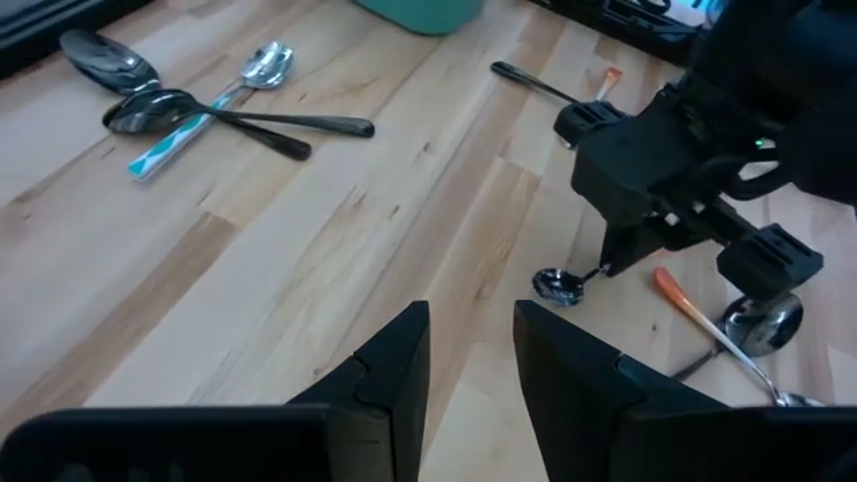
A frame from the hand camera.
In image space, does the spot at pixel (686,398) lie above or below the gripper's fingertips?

The spot at pixel (686,398) appears below the gripper's fingertips in the camera image.

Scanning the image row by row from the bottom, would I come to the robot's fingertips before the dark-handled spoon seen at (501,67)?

Yes.

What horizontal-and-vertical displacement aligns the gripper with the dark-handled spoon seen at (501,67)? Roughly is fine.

Go 0.06 m right and 0.08 m up.

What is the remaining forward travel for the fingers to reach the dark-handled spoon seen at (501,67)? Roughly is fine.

0.40 m or so.

